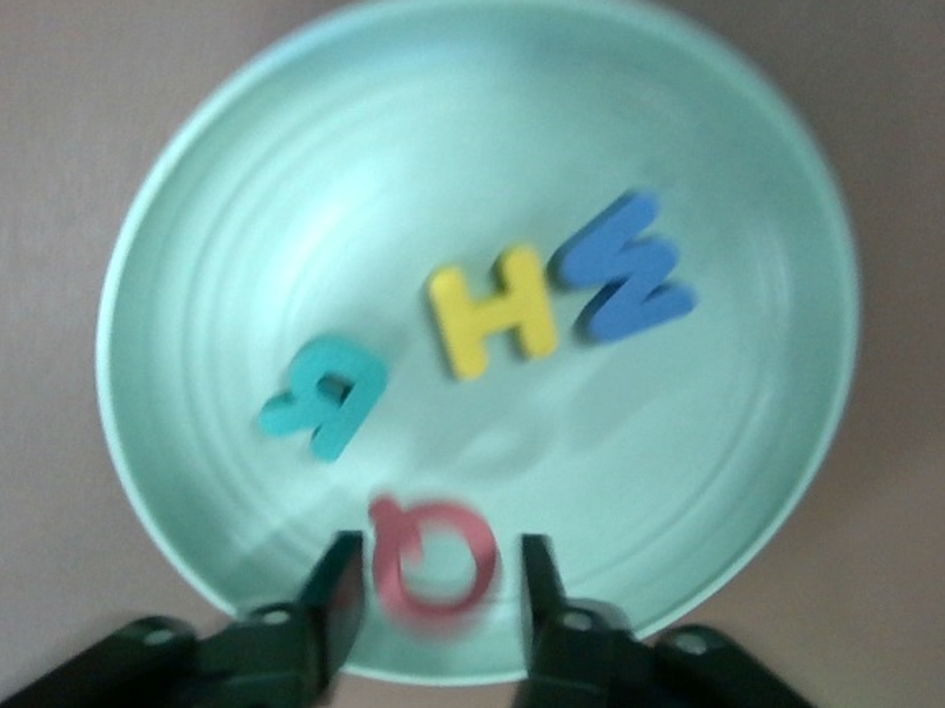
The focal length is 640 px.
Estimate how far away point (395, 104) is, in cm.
15.7
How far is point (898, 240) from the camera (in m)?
0.200
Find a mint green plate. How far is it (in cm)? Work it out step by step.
Pixel: (451, 122)
Endpoints: (111, 446), (842, 208)
Span in pixels = √((842 - 111)² + (446 - 208)²) = 769 px
True span ≈ 19.2 cm
Depth = focal length × true span / span in pixels = 640 × 19.2 / 769 = 16.0 cm
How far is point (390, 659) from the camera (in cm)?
20.2
